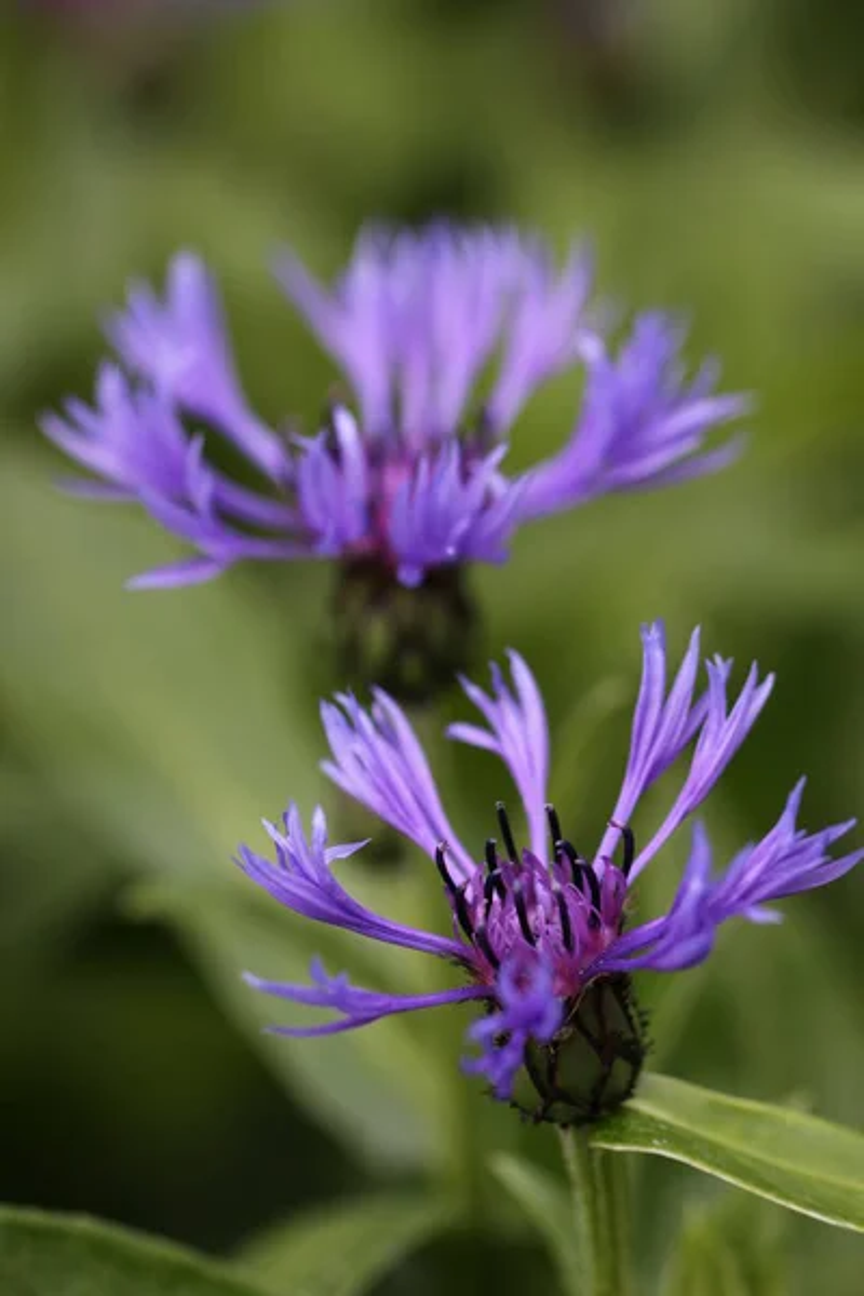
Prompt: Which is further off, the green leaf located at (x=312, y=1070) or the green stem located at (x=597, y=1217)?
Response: The green leaf.

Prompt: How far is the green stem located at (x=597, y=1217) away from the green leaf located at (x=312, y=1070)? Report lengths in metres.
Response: 0.069 metres.

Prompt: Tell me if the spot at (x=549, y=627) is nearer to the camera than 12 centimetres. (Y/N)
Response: N.

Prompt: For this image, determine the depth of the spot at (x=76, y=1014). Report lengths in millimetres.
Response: 291 millimetres.

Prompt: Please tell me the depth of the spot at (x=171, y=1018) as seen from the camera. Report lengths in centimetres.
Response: 29.5 centimetres.

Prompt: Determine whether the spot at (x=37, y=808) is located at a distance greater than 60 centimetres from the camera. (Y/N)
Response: N.

